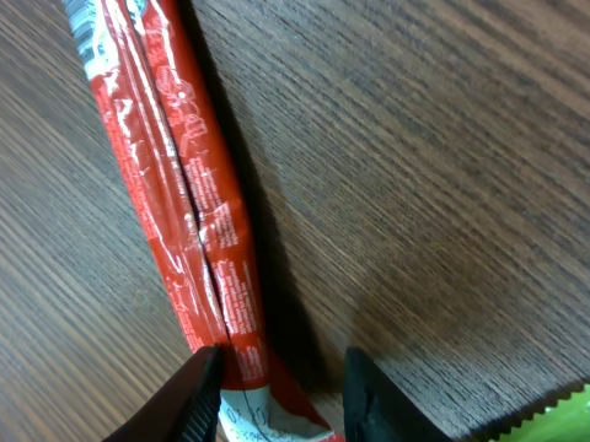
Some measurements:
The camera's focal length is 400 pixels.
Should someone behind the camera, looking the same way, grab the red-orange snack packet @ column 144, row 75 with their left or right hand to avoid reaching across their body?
left
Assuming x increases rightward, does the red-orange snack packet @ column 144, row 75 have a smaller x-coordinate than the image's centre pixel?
yes
